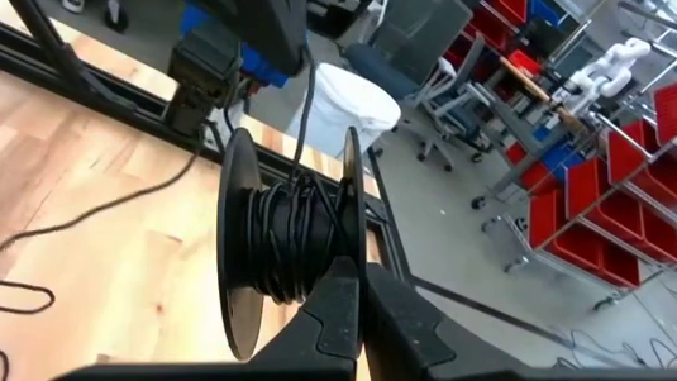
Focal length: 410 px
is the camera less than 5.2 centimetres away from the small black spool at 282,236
nope
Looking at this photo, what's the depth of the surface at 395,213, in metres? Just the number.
2.542
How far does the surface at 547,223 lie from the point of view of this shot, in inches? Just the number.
112.2
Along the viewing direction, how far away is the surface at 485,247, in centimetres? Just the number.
296.9
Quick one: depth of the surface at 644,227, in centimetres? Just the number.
293.2
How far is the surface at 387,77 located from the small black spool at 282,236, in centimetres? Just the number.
254.7
